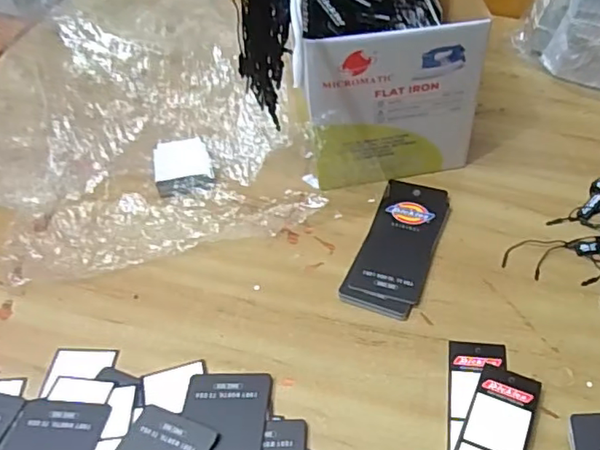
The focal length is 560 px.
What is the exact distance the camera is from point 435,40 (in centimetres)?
36.9

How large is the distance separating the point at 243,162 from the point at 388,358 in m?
0.190

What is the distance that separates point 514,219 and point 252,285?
20.6cm

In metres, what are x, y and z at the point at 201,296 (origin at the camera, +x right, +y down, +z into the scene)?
(-0.064, 0.050, 0.403)

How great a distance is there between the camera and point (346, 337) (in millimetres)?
372

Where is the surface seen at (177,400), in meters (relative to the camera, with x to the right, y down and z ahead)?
(-0.070, 0.106, 0.352)

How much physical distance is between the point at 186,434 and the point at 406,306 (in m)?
0.158

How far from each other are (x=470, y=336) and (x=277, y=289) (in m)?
0.138

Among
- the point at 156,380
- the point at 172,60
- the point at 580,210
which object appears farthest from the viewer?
the point at 172,60

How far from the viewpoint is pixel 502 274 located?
389mm

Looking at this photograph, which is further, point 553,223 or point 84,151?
point 84,151

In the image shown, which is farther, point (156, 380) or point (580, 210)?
point (580, 210)

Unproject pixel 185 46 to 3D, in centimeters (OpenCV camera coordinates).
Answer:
(-8.1, -13.2, 46.0)

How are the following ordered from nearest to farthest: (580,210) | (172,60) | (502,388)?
(502,388) → (580,210) → (172,60)

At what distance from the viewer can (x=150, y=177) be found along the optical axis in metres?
0.465

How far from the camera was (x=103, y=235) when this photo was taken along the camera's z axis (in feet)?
1.466

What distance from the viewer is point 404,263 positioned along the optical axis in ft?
1.300

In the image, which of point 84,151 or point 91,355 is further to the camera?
point 84,151

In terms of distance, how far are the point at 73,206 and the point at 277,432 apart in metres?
0.234

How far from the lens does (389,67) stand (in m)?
0.377

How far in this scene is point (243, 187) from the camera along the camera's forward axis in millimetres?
446

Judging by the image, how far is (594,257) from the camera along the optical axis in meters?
0.388

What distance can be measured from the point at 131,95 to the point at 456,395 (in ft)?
1.043
